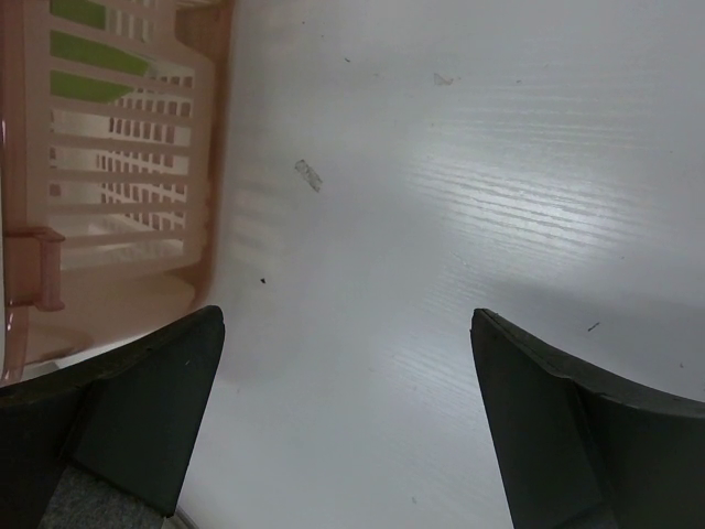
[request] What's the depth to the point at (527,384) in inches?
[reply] About 3.9 in from the camera.
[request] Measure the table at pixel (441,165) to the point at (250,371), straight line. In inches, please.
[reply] 9.5 in or so.
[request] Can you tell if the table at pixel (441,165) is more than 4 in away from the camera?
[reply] yes
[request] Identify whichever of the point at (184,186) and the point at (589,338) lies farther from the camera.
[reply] The point at (184,186) lies farther out.
